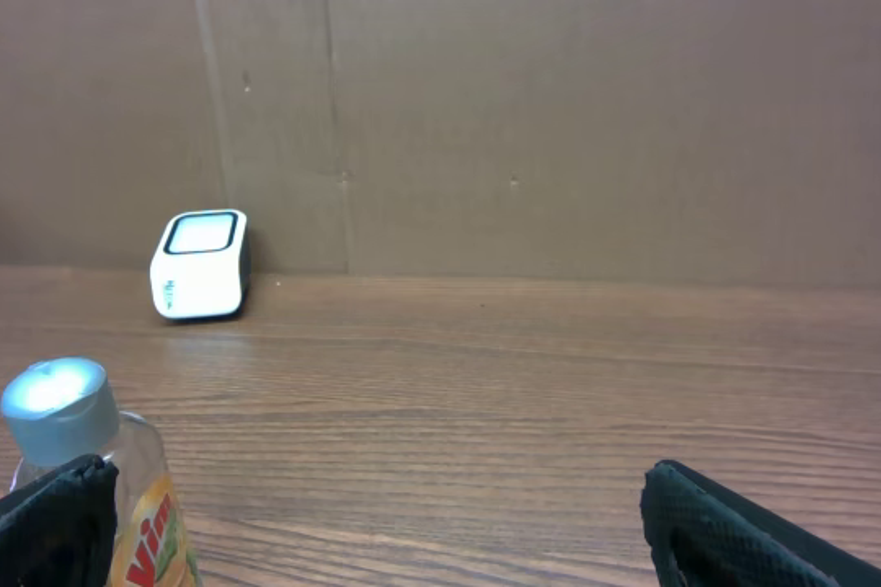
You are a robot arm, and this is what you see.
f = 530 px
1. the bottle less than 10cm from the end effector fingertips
no
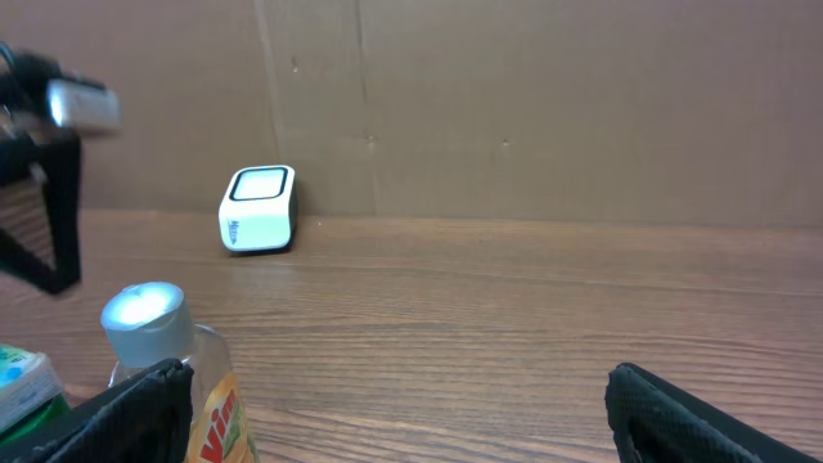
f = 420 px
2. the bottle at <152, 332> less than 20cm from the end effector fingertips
yes
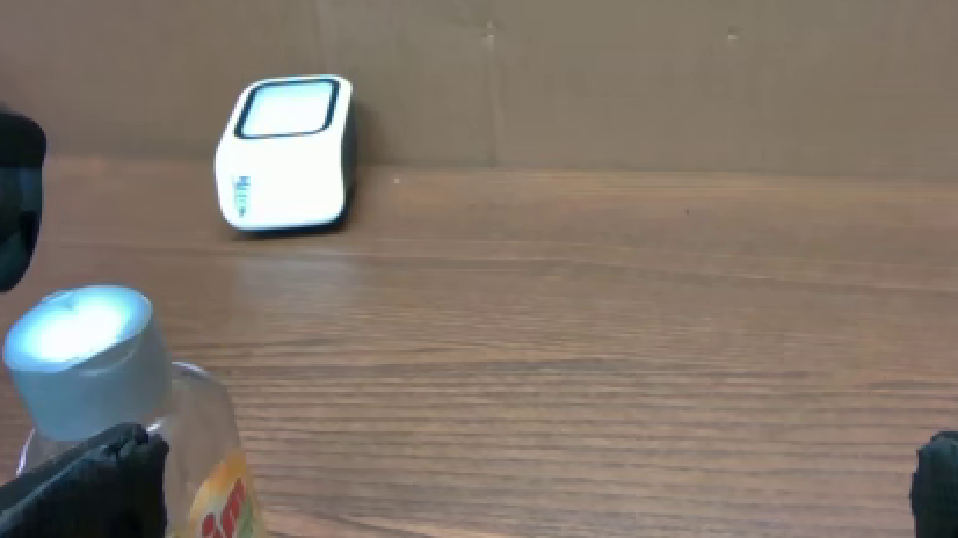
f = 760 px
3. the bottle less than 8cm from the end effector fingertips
no
